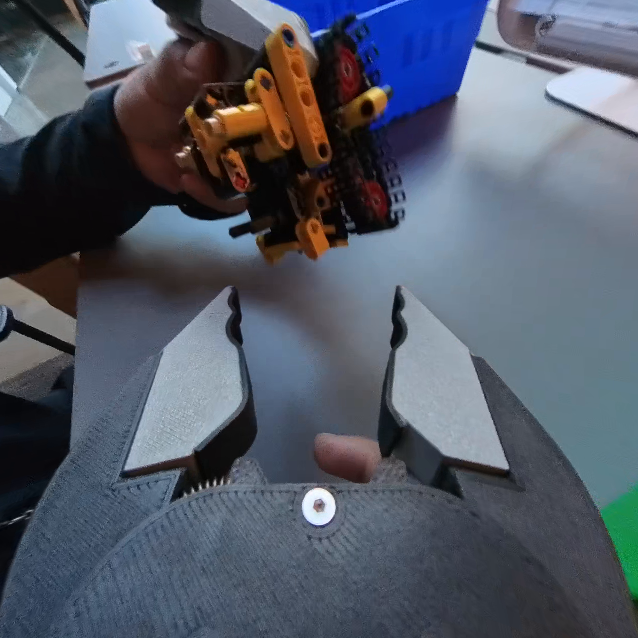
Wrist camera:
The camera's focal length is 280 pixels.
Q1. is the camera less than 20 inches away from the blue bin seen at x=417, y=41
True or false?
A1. True

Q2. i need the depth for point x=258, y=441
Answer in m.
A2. 0.172 metres, roughly.

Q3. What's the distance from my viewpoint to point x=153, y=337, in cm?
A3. The camera is 22.5 centimetres from point x=153, y=337.

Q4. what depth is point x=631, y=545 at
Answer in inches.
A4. I'd say 3.6 inches.

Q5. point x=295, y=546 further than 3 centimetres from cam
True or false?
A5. True

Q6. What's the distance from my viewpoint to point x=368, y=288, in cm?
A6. Close to 21.8 centimetres.

